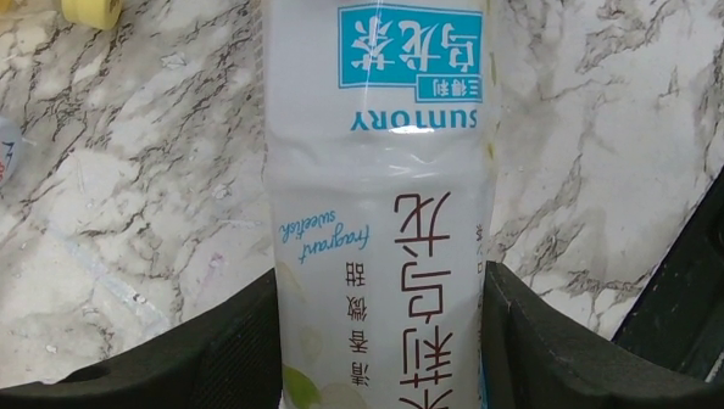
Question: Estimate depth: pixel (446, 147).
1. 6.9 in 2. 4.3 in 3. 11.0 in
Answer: 2

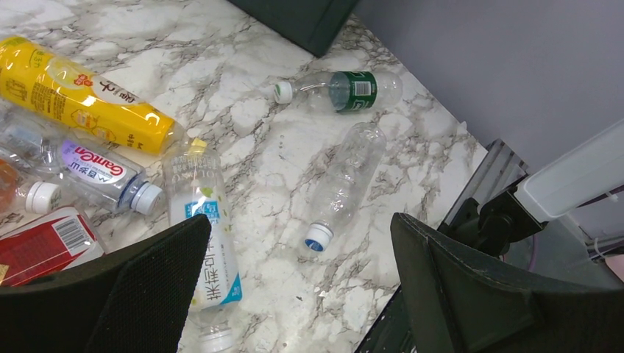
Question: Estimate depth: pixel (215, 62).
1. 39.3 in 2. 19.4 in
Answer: 2

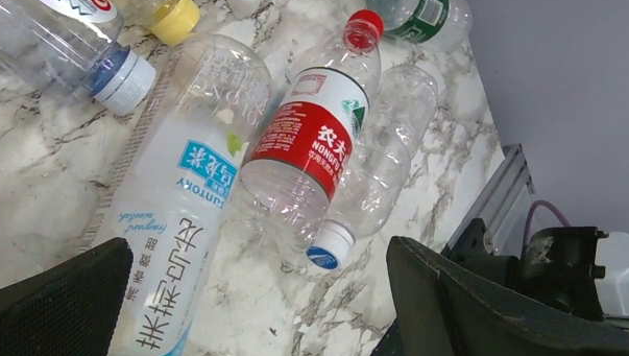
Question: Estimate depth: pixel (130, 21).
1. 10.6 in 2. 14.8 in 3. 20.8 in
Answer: 1

